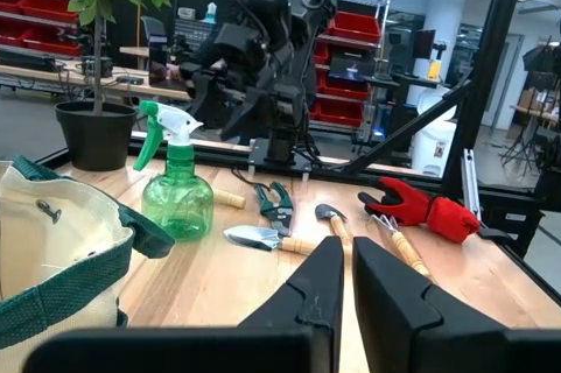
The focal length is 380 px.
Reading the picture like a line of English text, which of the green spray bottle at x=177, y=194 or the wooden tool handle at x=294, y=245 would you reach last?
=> the wooden tool handle
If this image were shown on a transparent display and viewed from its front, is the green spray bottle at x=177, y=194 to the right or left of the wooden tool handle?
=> left
